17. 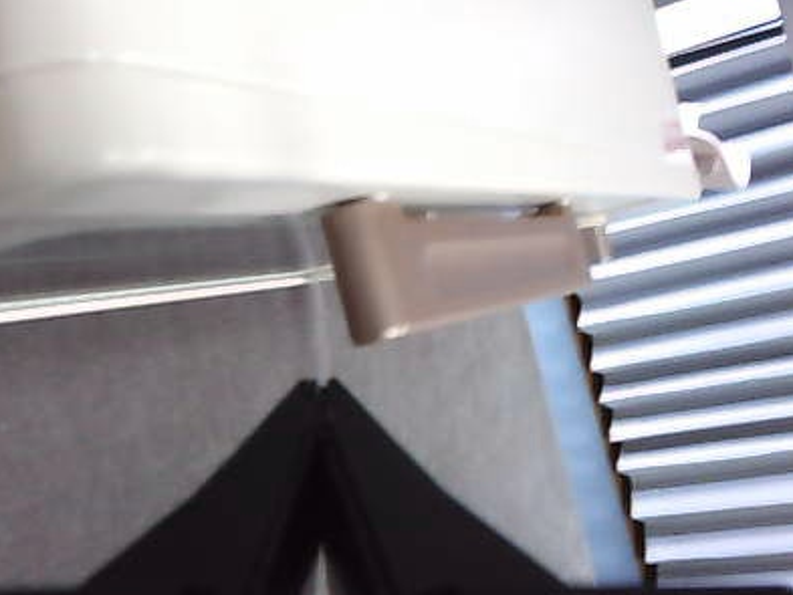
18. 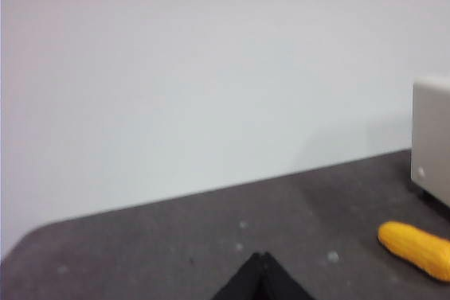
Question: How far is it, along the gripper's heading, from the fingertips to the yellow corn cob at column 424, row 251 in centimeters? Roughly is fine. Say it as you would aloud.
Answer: Twenty-eight centimetres

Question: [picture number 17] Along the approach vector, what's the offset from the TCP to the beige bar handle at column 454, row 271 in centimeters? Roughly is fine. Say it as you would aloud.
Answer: Seven centimetres

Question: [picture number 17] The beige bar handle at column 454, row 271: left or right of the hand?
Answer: Right

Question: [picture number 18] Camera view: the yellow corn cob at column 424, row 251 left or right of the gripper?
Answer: Right

